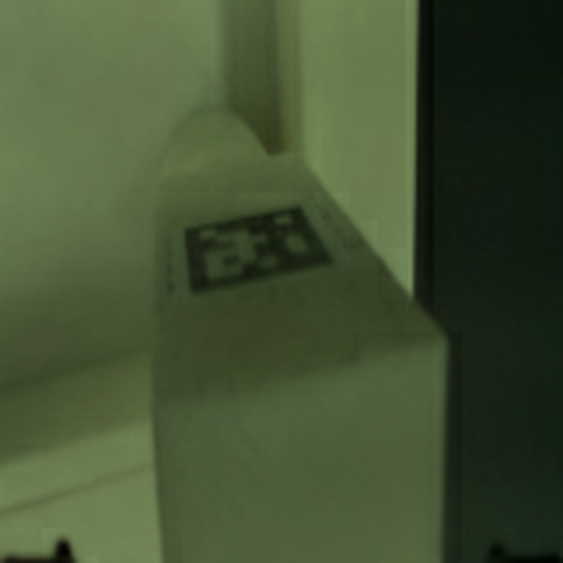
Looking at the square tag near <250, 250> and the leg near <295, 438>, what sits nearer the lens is the leg.
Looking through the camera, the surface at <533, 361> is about 7 inches away.
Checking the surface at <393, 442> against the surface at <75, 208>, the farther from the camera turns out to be the surface at <75, 208>.
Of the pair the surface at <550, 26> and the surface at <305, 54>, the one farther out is the surface at <550, 26>.
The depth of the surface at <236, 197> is 4 inches.
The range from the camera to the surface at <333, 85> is 5 inches.
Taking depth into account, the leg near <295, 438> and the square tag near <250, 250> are 1 inch apart.
